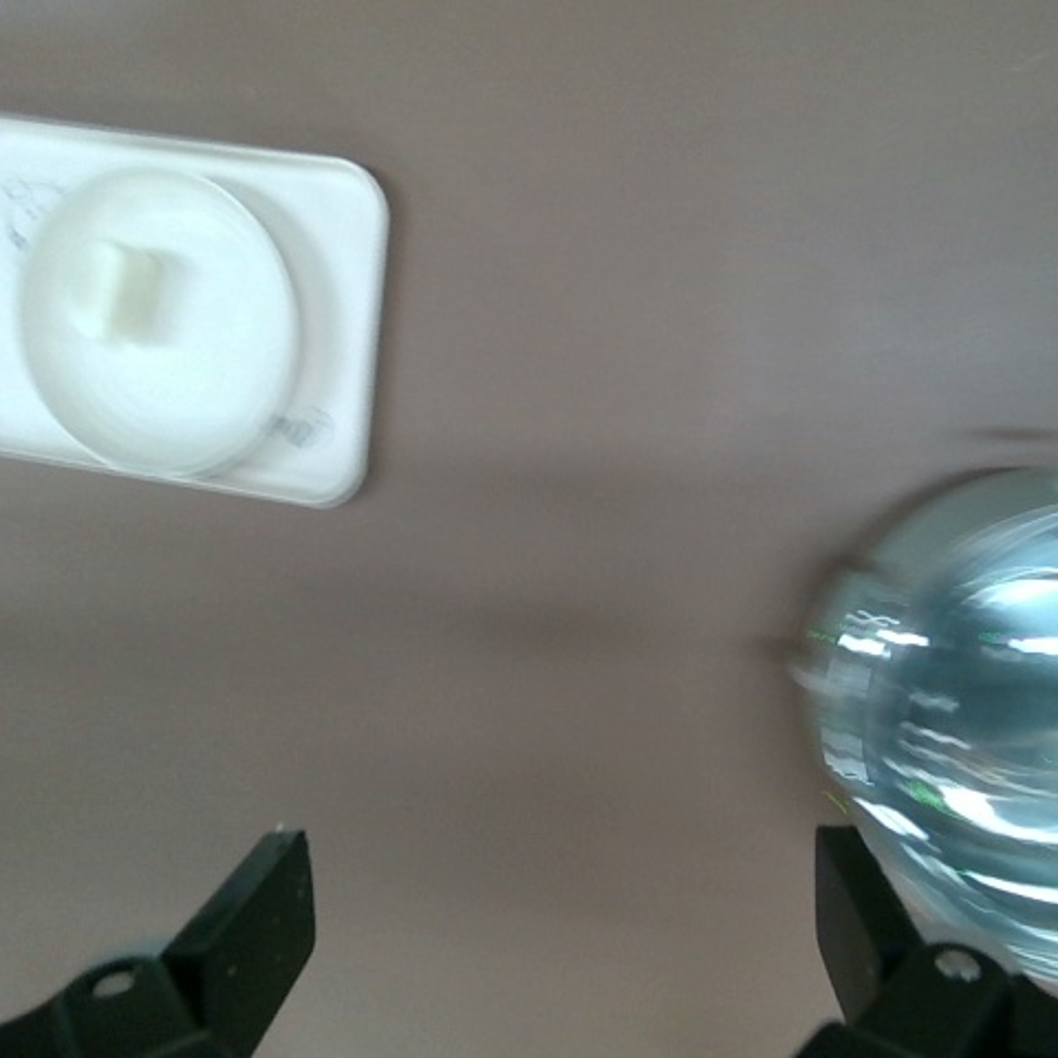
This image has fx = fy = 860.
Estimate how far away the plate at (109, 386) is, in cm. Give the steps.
True size ≈ 20.2 cm
Edge pixels: (136, 471), (182, 173)
Size in the image = √((182 − 136)² + (471 − 173)²) = 302 px
Depth = focal length × true size / size in the image = 860 × 20.2 / 302 = 57.5 cm
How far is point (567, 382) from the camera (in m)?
0.539
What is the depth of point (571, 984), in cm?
60.0
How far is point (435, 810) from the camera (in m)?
0.596
